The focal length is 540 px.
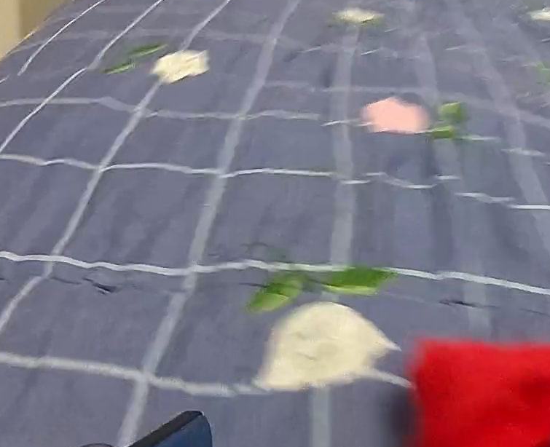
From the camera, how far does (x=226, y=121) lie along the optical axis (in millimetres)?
331

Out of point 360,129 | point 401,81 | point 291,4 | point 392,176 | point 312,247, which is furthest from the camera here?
point 291,4

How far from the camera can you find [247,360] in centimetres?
19.8

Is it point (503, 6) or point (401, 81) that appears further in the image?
point (503, 6)

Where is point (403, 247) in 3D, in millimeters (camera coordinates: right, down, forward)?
(61, 11, 252)

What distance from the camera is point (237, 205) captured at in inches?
10.57

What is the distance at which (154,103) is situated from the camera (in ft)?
1.13

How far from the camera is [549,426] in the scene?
124 mm

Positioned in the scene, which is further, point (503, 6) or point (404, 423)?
point (503, 6)

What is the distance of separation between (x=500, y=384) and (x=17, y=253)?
0.21m

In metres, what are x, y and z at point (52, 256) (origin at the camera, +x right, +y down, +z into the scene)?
(-0.102, 0.012, 0.232)

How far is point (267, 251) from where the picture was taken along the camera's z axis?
0.800 ft

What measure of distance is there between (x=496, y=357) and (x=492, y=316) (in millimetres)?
91

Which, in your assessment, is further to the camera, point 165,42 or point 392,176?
point 165,42

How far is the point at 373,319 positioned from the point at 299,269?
4.0 centimetres

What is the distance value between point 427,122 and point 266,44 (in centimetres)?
16.5

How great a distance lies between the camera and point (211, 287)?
22.6 cm

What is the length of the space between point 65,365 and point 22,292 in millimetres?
46

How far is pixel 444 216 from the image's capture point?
27.3 cm

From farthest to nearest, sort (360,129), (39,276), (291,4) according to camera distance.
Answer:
(291,4) > (360,129) > (39,276)

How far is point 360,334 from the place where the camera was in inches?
8.18

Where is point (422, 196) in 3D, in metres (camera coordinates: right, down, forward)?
(0.079, -0.015, 0.285)

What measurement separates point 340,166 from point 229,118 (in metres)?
0.08
